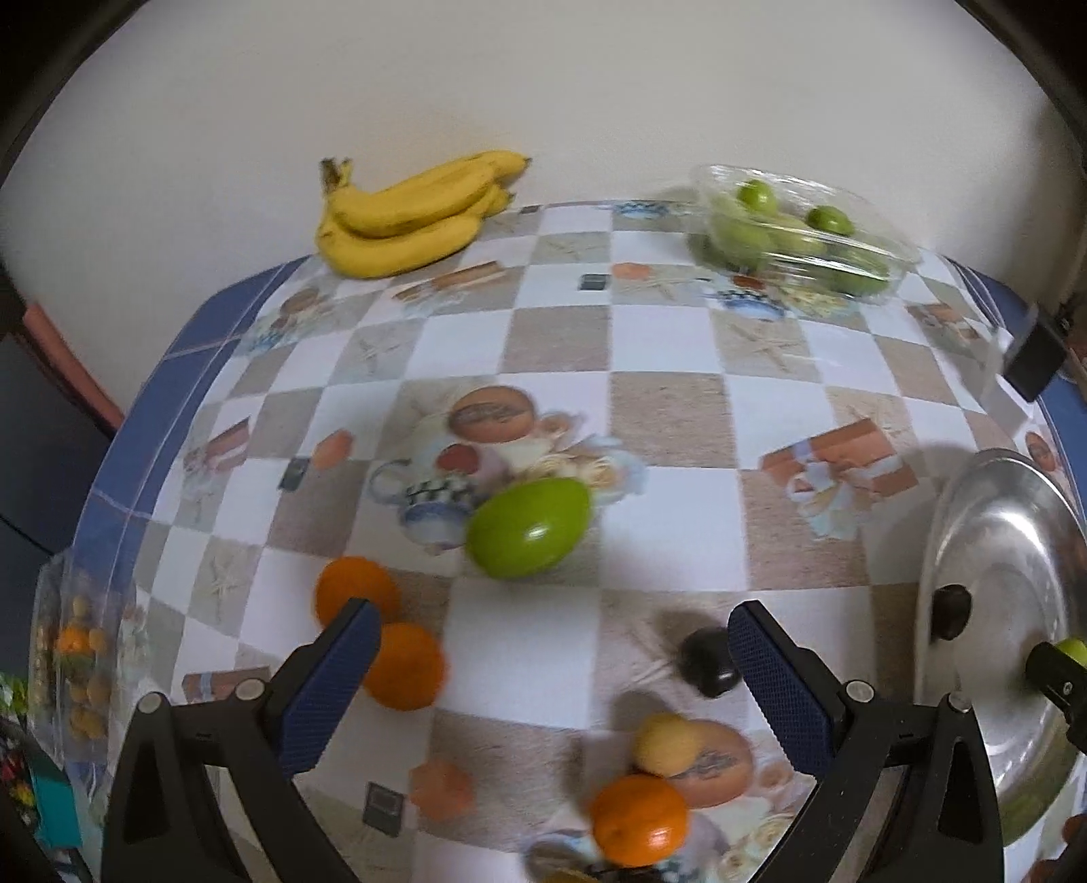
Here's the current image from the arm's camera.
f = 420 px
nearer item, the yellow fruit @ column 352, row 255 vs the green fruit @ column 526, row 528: the green fruit
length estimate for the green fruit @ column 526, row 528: 5.3cm
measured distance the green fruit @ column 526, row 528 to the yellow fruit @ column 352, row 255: 32.2cm
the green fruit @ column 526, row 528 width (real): 3.5cm
